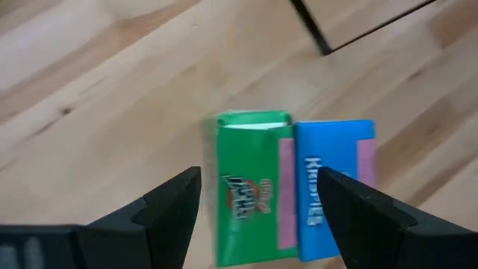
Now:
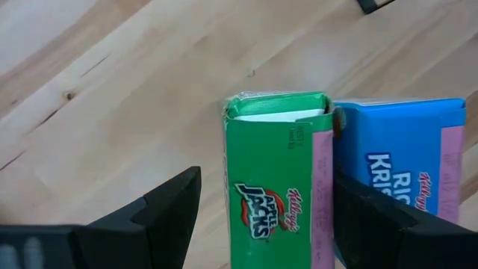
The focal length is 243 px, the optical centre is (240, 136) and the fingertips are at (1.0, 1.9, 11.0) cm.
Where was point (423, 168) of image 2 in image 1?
[346, 169]
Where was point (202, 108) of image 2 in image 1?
[187, 125]
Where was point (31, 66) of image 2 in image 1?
[33, 83]
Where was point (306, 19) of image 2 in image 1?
[276, 57]
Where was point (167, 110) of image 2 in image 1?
[156, 125]
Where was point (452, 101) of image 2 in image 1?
[364, 122]
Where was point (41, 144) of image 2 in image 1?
[34, 152]
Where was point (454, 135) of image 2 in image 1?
[367, 146]
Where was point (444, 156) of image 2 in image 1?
[361, 161]
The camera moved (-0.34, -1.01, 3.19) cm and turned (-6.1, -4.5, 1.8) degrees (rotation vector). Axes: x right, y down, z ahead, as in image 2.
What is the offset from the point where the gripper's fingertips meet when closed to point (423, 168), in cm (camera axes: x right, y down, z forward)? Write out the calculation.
In image 1: (346, 169)
Lens distortion: small
With the camera's turn undone = (346, 169) rotated by (6.1, 4.5, -1.8) degrees = (369, 140)
Parallax in x = 369 - 423 = -54 px
Pixels from centre = 369 - 240 = 129 px
Depth = (focal length * move right - pixels from centre * move ahead) / parallax = (243 * (-0.34) - 129 * 3.19) / (-54) = (-82.62 - 411.51) / (-54) = -494.13 / (-54) = 9.2 cm
Right of the camera = (x - centre x) * depth / focal length = (423 - 240) * 9.2 / 243 = 6.9 cm
Down from the camera = (y - centre y) * depth / focal length = (168 - 136) * 9.2 / 243 = 1.2 cm
Offset = (right, down, depth) - fingertips = (6.9, 1.2, 9.2) - (1.0, 1.9, 11.0) = (5.9, -0.7, -1.8) cm
Is that point where the fingertips would close? no
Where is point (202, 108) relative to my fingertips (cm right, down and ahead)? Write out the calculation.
In image 1: (187, 125)
Lens distortion: small
With the camera's turn undone = (187, 125) rotated by (6.1, 4.5, -1.8) degrees = (206, 101)
Parallax in y = 101 - 108 = -7 px, too small to triangulate
Depth by eye ≈ 20.1 cm
Right of the camera = (x - centre x) * depth / focal length = (202 - 240) * 20.1 / 243 = -3.1 cm
Down from the camera = (y - centre y) * depth / focal length = (108 - 136) * 20.1 / 243 = -2.3 cm
Offset = (right, down, depth) - fingertips = (-3.1, -2.3, 20.1) - (1.0, 1.9, 11.0) = (-4.1, -4.2, 9.1) cm
Is that point where the fingertips would close? no
